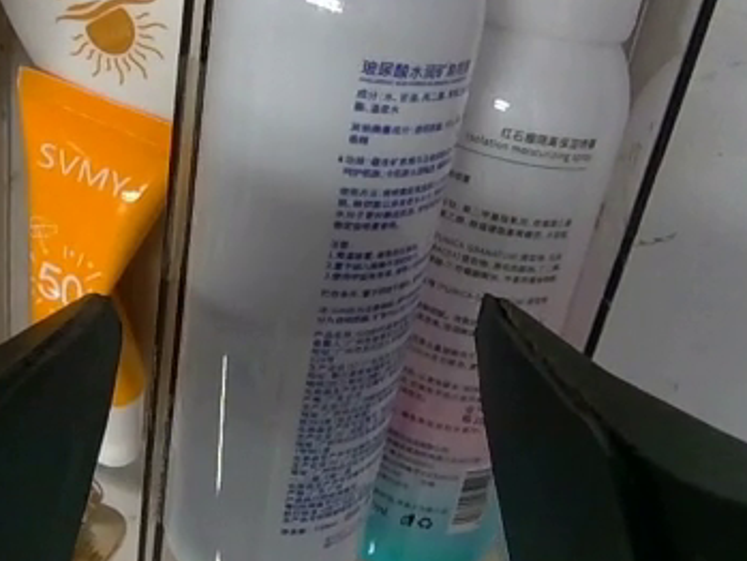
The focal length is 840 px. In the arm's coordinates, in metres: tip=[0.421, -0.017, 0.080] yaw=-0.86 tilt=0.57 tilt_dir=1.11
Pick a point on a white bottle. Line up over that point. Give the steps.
White bottle: pixel (347, 9)
Where the gripper would land: (296, 313)
Gap right in the picture ≈ 0.009 m
Gap up in the picture ≈ 0.054 m
Picture right, in the arm's axes = (cos(yaw), sin(yaw)) = (cos(-0.86), sin(-0.86)) = (0.652, -0.758)
Picture up, in the arm's axes = (-sin(yaw), cos(yaw)) = (0.758, 0.652)
Move = gap right × picture right + gap up × picture up = 0.009 × (0.652, -0.758) + 0.054 × (0.758, 0.652) = (0.047, 0.028) m
New position = tip + move = (0.421, -0.017) + (0.047, 0.028) = (0.468, 0.011) m
Length of the move = √(0.047² + 0.028²) = 0.055 m
Lined up to begin with (within 0.02 m)? 0.055 ≥ 0.02, so no
